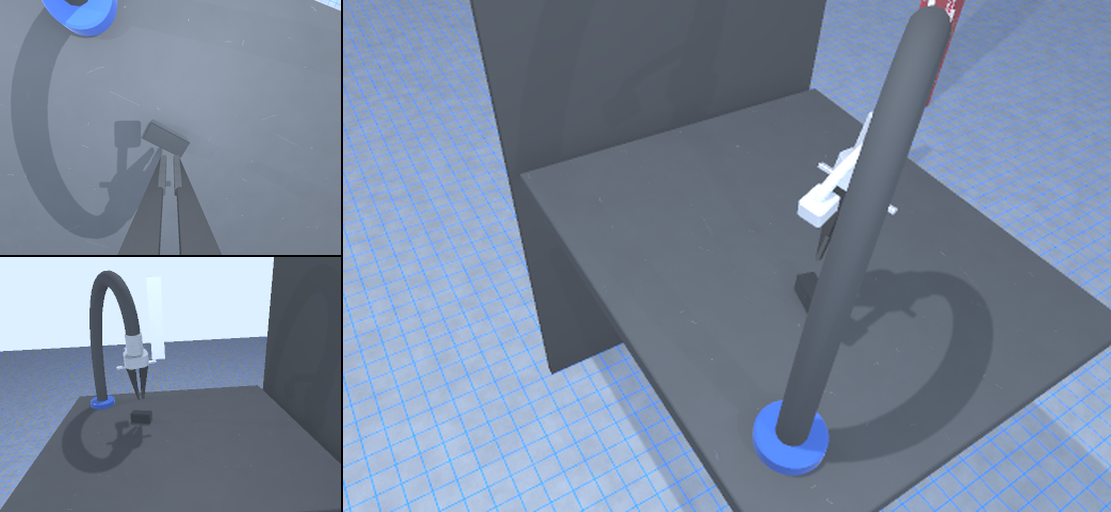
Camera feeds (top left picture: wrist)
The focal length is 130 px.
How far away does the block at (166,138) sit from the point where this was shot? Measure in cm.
18.5 cm
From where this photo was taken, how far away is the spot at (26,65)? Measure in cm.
18.6 cm
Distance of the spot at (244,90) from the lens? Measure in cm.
21.2 cm
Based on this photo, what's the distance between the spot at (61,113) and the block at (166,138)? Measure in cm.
17.3 cm
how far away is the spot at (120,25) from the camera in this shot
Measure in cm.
18.3 cm
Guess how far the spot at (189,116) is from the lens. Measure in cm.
21.5 cm
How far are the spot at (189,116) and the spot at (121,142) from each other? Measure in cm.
12.4 cm
